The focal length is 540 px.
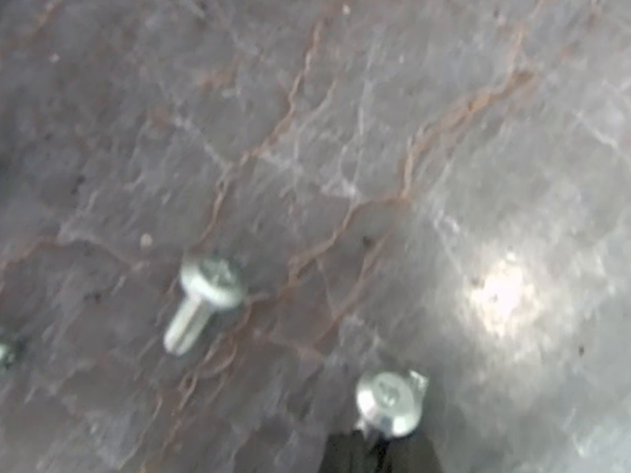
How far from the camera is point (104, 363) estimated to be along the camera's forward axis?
4.09 inches

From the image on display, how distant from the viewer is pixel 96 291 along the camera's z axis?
0.331 feet

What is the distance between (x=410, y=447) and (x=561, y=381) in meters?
0.035

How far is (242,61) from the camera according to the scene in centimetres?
9.1

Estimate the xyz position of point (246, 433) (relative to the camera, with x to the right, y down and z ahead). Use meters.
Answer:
(-0.012, 0.033, 0.106)

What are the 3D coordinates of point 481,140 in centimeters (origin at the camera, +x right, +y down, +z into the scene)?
(3.0, -1.6, 9.3)

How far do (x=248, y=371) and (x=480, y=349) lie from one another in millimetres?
43

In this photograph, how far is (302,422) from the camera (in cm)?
10.6

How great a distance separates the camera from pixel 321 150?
0.309ft

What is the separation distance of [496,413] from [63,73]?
0.096m

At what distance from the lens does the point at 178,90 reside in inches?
3.64

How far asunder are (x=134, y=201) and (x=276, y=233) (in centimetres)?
2.5

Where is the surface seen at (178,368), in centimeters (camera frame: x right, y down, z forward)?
(-2.4, 2.1, 10.4)

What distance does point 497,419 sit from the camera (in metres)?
0.104

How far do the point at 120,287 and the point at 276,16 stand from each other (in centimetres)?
5.2

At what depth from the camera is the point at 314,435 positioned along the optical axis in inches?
4.18

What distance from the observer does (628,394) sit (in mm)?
103

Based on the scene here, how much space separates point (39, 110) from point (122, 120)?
0.014 m
